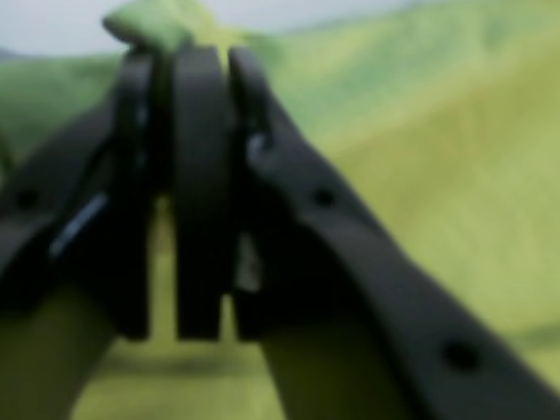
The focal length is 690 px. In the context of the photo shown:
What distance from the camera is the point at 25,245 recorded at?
0.243 ft

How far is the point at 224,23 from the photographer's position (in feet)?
0.62

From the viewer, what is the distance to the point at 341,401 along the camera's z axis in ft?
0.25

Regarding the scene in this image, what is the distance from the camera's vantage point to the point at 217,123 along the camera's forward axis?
98 mm

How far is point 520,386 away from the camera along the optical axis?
0.211 feet

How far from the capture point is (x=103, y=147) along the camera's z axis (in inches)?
3.67
